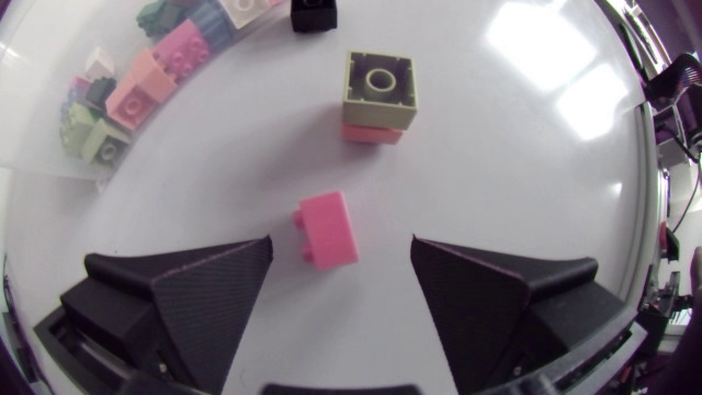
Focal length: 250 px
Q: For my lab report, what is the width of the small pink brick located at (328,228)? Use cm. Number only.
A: 2.1
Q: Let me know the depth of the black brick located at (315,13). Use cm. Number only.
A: 14.0
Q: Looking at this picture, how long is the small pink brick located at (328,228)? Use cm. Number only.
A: 3.1
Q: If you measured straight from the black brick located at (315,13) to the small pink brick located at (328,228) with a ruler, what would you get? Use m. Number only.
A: 0.137
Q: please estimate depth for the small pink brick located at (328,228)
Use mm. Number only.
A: 103
